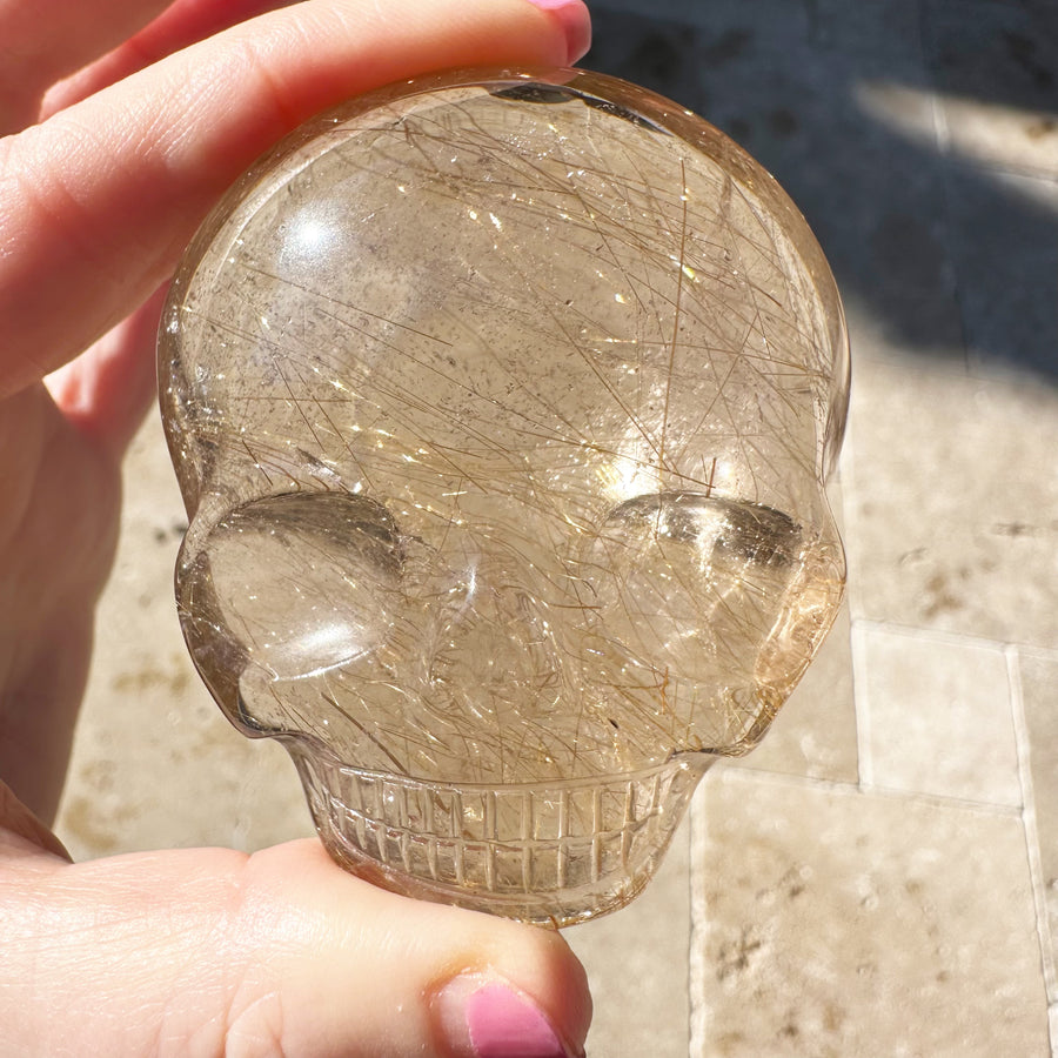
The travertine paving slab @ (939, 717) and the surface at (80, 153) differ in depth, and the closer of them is the surface at (80, 153).
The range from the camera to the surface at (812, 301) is 138 centimeters.
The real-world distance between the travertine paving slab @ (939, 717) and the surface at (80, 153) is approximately 126 centimeters.
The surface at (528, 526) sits 130 centimeters from the camera.
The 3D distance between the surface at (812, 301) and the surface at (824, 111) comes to 157 centimeters.
